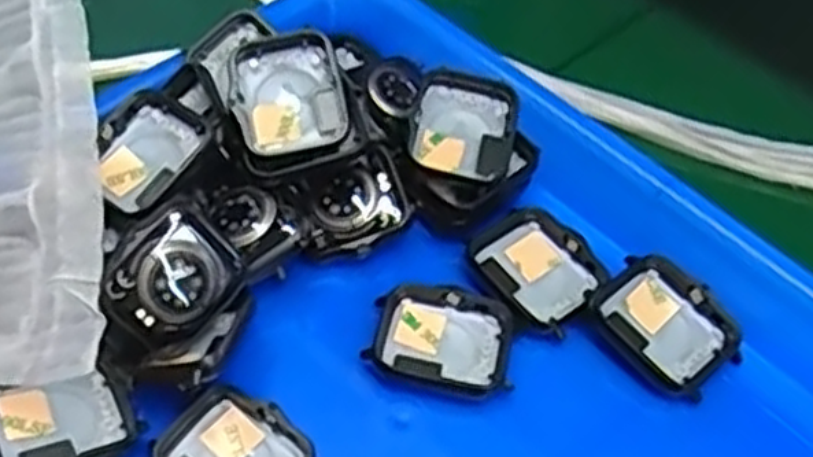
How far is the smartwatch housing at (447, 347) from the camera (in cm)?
32.2
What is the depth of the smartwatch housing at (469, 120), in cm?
35.3
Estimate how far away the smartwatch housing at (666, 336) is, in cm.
32.1
